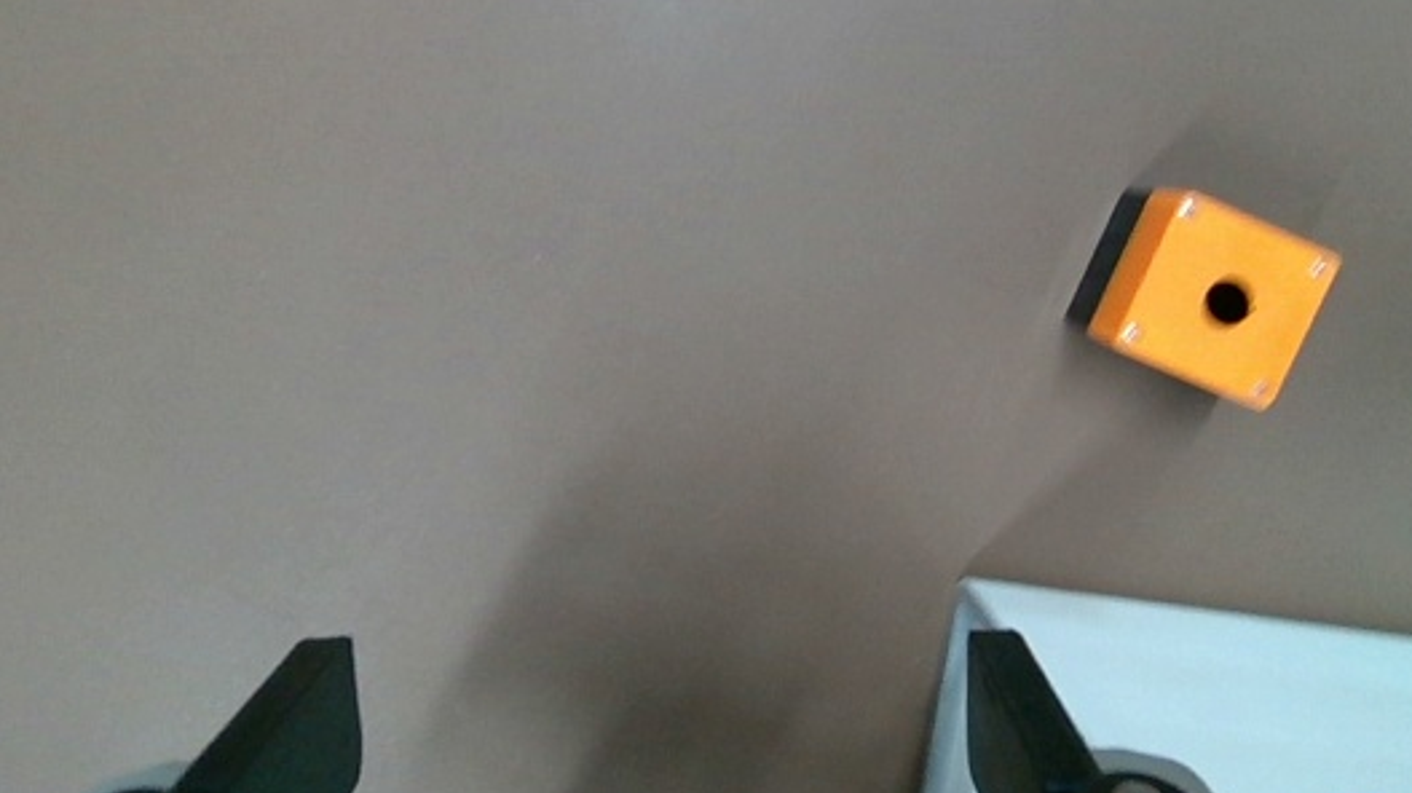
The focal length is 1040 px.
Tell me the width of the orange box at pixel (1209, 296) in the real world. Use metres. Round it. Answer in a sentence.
Side to side, the width of the orange box at pixel (1209, 296) is about 0.10 metres.

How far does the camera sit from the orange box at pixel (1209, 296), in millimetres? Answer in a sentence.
The range from the camera to the orange box at pixel (1209, 296) is 456 millimetres.

